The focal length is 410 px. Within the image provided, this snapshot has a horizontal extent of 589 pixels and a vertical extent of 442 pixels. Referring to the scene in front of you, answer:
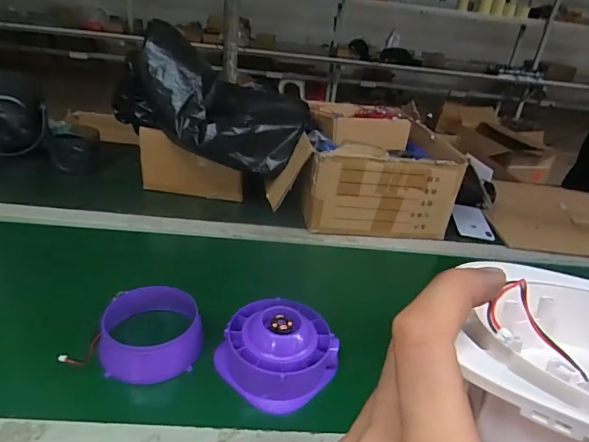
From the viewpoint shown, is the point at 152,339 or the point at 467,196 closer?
the point at 152,339

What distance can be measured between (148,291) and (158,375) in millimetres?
104

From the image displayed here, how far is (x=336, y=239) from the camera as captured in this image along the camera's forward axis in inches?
31.96

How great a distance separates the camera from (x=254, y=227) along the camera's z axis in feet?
2.67

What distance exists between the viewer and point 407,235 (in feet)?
2.73

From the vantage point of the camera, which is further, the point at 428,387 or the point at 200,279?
the point at 200,279

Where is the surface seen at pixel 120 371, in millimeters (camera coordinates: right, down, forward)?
(-203, 175, 481)

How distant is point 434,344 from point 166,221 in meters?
0.75

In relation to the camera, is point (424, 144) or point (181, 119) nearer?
point (181, 119)

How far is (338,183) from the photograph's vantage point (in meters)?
0.76

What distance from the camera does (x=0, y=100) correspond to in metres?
0.88

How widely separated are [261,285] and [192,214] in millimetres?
230

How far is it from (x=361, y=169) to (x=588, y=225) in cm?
60.7

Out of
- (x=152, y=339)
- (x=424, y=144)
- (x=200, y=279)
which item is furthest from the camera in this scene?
(x=424, y=144)

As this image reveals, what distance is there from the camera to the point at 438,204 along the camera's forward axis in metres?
0.81

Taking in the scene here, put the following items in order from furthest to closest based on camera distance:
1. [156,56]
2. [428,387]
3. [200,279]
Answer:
1. [200,279]
2. [156,56]
3. [428,387]

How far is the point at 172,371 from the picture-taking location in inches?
19.38

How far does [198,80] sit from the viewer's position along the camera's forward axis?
0.75 meters

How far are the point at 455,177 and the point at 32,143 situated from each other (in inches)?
37.28

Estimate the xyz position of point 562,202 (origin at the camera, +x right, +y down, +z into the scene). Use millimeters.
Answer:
(680, -48, 1047)

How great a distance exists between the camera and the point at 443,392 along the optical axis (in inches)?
4.39

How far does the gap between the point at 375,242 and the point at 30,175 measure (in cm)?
91.4

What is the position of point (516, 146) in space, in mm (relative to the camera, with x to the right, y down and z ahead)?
(1275, -429, 2372)
